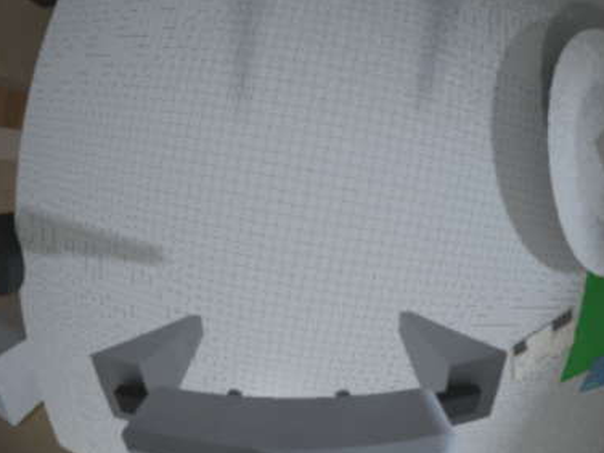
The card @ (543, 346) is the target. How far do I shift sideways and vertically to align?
You'd go 9.6 in right and 3.7 in down.

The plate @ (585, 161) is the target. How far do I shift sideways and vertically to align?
You'd go 10.6 in right and 3.8 in up.

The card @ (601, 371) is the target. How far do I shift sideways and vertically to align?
You'd go 15.4 in right and 6.9 in down.

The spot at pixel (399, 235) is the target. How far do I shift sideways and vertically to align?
You'd go 2.8 in right and 1.4 in up.

